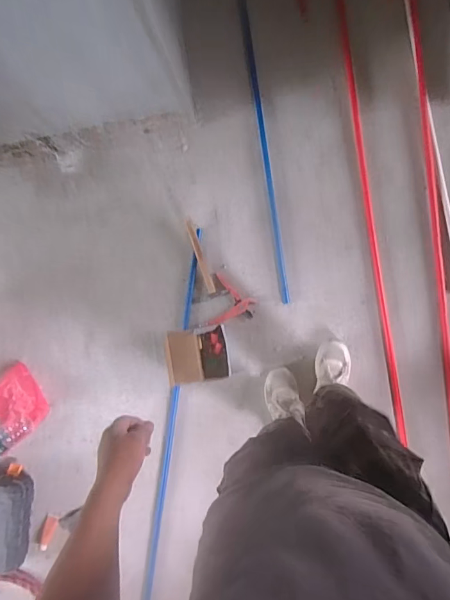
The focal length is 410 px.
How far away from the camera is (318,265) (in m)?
1.426

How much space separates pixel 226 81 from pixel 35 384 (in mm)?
1302

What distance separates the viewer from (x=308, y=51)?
1485 millimetres

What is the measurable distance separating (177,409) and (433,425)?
33.75 inches

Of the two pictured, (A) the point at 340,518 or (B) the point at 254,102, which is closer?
(A) the point at 340,518

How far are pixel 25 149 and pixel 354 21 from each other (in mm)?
1254

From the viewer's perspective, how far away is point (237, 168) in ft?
4.914

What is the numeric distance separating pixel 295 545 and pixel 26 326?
145.8 cm

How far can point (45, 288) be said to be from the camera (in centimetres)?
153.9

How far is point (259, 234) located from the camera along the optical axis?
1.453 m

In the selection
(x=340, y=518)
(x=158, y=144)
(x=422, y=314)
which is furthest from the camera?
(x=158, y=144)

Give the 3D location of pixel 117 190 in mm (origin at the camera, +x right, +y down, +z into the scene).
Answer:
(-404, -413, 1544)

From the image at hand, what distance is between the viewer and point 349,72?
1431 mm

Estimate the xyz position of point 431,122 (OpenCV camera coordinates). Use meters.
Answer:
(0.700, -0.603, 1.392)

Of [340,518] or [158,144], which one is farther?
[158,144]

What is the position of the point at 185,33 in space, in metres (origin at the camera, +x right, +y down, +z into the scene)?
(-0.136, -0.917, 1.415)

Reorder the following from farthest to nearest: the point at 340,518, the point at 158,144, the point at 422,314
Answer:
the point at 158,144 > the point at 422,314 > the point at 340,518

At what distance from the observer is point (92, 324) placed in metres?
1.530

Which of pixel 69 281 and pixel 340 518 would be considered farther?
pixel 69 281

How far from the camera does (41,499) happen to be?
5.011 feet

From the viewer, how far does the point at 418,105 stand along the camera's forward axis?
1.403m

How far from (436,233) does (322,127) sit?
526mm

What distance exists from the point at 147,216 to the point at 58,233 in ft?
1.123
